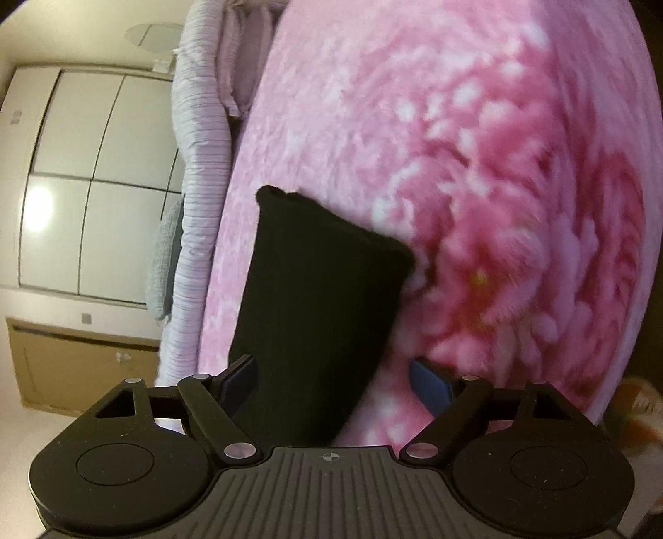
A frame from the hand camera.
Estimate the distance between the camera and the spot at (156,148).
188.5 cm
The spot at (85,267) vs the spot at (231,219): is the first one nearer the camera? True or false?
False
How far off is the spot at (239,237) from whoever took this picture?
61.5 cm
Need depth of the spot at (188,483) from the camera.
4.3 cm
